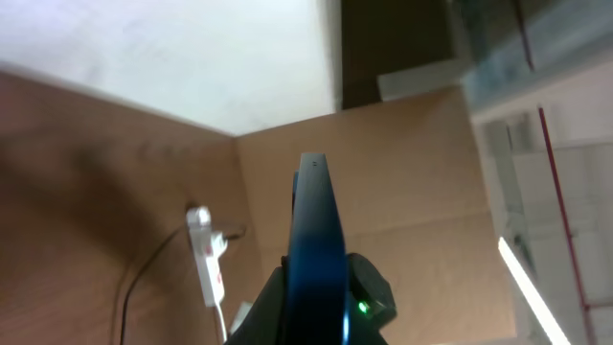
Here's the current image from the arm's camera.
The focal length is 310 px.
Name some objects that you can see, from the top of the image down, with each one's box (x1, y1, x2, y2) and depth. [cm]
- red pipe: [538, 106, 596, 345], 258.9 cm
- white power plug: [187, 207, 228, 307], 63.4 cm
- fluorescent ceiling light: [498, 238, 570, 345], 254.4 cm

